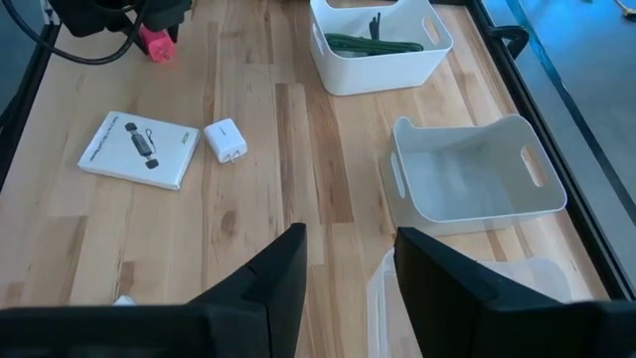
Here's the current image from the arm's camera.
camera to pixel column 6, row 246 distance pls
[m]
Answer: 0.333
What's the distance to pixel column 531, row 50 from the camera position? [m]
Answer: 2.134
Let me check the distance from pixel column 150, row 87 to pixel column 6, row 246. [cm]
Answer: 24.8
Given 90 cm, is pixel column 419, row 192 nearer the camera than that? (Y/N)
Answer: Y
